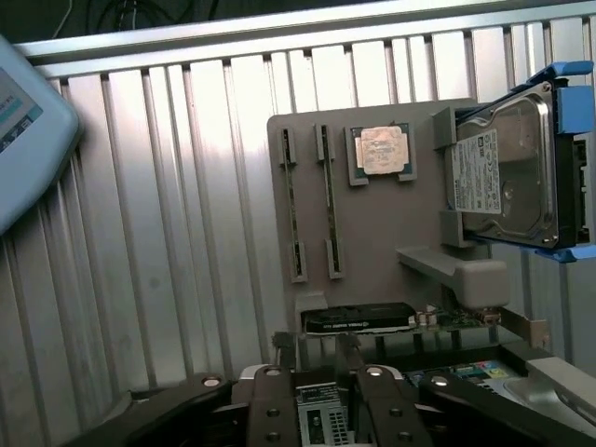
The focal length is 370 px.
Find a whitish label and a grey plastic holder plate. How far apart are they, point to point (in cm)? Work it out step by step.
Whitish label: at (475, 155), depth ≈ 29.4 cm
Grey plastic holder plate: at (386, 214), depth ≈ 36.0 cm
Difference in the image plane ≈ 7.2 cm
Depth difference = 36.0 - 29.4 = 6.6 cm
Straight-line distance = √(difference in the image plane² + depth difference²) = √(7.2² + 6.6²) = 9.8 cm
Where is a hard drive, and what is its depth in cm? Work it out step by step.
Position in the image: (514, 186)
Opposite edges: (503, 98), (520, 243)
Size in the image = √((520 - 503)² + (243 - 98)²) = 146 px
Real size ≈ 10.3 cm
Depth = focal length × real size / size in the image = 370 × 10.3 / 146 = 26.1 cm
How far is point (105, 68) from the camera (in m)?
0.36
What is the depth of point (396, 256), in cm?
36.4
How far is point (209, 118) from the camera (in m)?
0.36
